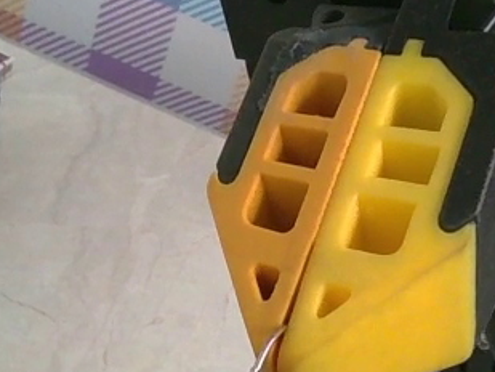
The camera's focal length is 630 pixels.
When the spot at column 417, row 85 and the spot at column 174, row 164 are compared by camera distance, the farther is the spot at column 174, row 164.
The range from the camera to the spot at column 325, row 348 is 9.8 centimeters.
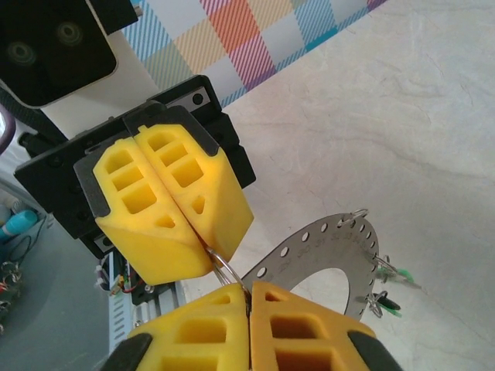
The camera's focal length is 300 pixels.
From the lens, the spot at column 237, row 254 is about 42.3 centimeters away.
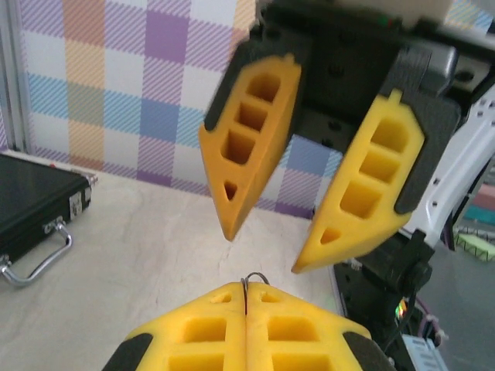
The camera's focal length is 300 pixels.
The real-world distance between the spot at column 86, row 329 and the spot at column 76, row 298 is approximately 5.1 centimeters.
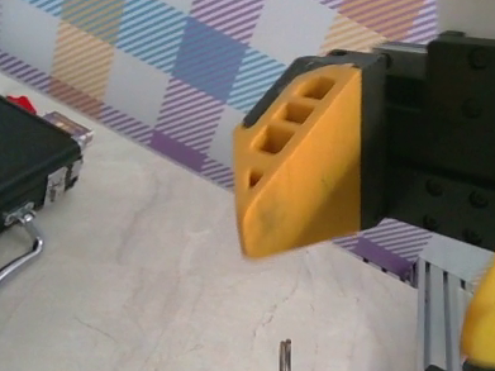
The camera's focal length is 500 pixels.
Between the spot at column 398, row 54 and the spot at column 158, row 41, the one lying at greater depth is the spot at column 158, row 41.
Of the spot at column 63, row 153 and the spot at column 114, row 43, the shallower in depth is the spot at column 63, row 153.
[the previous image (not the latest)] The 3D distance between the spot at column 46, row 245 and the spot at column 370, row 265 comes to 44.4 centimeters.
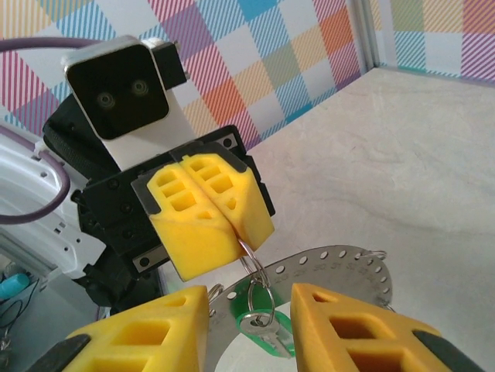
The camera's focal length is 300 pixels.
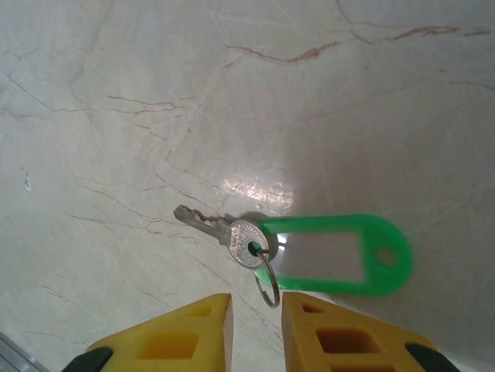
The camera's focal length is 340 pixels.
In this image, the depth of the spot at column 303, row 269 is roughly 10.0 centimeters.
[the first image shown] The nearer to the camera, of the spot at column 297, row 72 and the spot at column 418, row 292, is the spot at column 418, row 292.
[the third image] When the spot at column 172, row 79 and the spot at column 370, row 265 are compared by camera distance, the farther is the spot at column 172, row 79.
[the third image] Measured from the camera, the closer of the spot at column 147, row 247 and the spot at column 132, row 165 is the spot at column 147, row 247.
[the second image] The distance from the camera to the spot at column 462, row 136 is 38.4 centimeters.
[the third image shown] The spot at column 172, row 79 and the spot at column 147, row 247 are 37.4 centimeters apart.
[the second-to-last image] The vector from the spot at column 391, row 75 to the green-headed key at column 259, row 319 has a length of 77.9 centimeters.
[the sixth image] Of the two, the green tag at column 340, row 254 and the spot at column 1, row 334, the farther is the spot at column 1, row 334.
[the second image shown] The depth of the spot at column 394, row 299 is 30.7 centimeters.
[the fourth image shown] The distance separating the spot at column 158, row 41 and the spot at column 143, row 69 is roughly 4.8 centimeters.
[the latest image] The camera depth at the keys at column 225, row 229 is 10.9 centimeters.
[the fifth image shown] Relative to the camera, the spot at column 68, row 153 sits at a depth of 22.7 centimeters.
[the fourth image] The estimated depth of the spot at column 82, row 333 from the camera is 42.1 centimeters.
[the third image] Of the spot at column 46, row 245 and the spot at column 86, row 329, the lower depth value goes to the spot at column 86, row 329.
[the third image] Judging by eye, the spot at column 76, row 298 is 36.6 centimeters from the camera.
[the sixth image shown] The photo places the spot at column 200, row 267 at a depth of 12.4 centimeters.
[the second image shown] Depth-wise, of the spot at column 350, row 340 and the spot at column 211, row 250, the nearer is the spot at column 350, row 340.
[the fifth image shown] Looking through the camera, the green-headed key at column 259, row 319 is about 13.9 centimeters away.
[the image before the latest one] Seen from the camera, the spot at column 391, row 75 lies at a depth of 74.4 centimeters.
